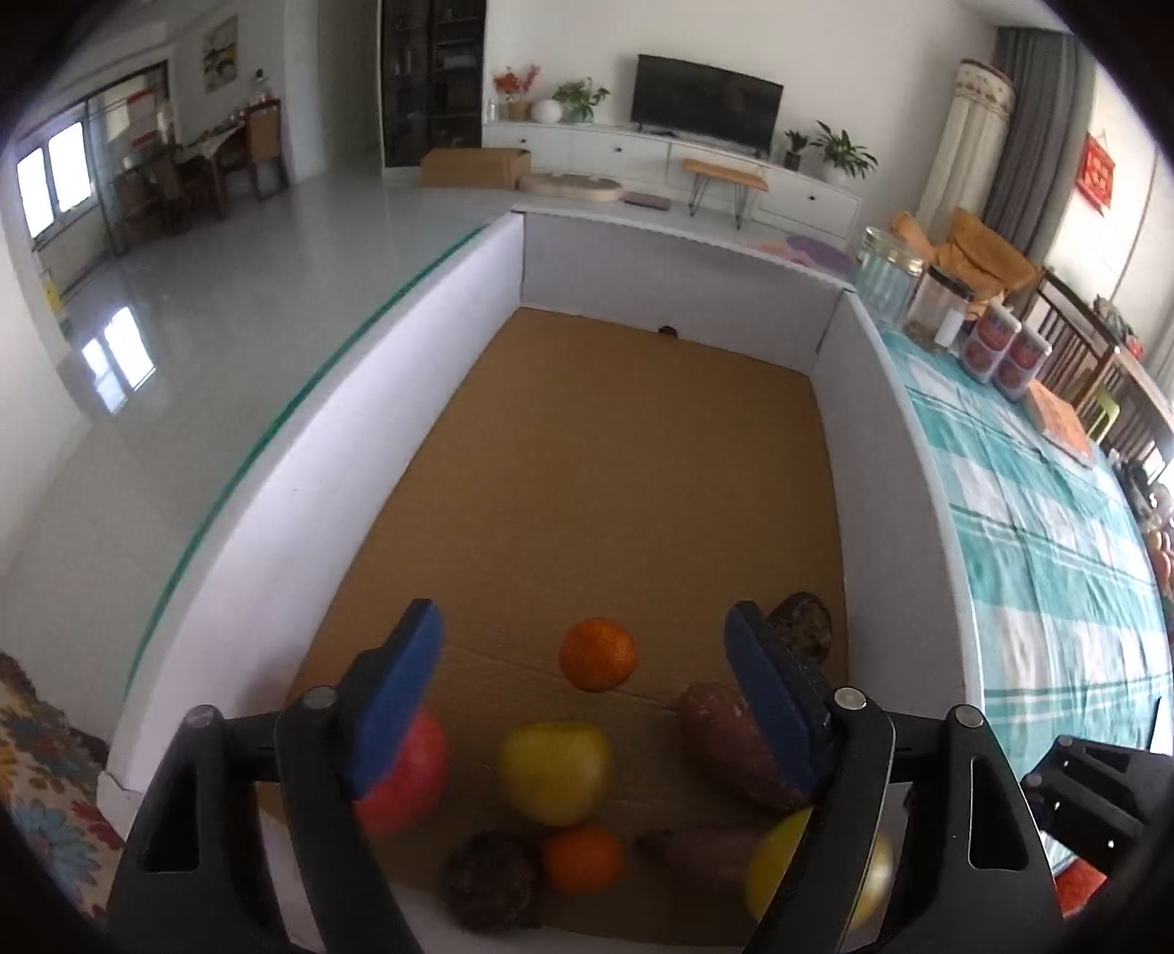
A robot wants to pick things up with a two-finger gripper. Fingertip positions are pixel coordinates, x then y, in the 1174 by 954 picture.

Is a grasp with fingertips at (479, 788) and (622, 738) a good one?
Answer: Yes

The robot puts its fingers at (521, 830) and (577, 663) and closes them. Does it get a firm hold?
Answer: No

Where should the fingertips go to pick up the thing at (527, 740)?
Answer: [[480, 773], [623, 755]]

